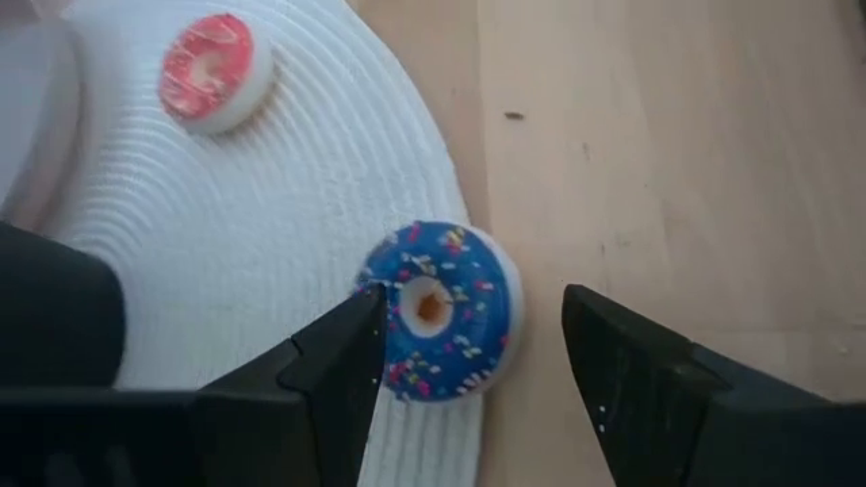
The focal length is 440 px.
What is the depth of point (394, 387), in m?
0.12
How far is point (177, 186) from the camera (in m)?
0.19
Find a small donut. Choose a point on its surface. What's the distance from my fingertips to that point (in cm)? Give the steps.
Where the fingertips would meet: at (474, 317), depth ≈ 10.9 cm
Small donut: at (447, 272), depth ≈ 11.3 cm
Forward = object depth - fingertip depth = 11.3 - 10.9 = 0.4 cm
Right of the fingertips ≈ -0.7 cm
Down from the fingertips ≈ -1.1 cm
Straight-line distance = √(forward² + right² + down²) = √(0.4² + (-0.7)² + (-1.1)²) = 1.4 cm
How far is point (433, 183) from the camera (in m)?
0.14
